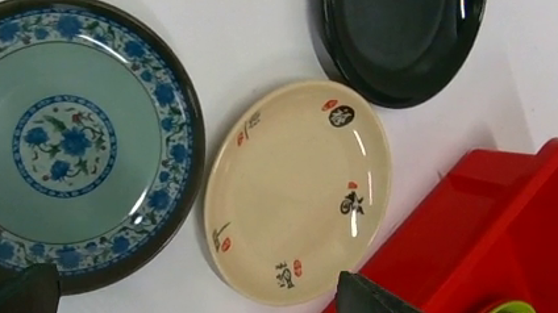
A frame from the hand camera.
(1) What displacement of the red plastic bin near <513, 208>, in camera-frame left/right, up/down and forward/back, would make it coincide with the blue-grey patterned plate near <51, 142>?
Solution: Left: 0.288m, up: 0.031m and back: 0.088m
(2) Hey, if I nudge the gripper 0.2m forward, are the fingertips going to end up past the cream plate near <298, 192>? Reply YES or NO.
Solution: YES
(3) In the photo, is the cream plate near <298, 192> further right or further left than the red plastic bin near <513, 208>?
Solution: Left
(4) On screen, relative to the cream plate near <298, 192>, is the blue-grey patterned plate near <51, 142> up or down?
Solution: Up
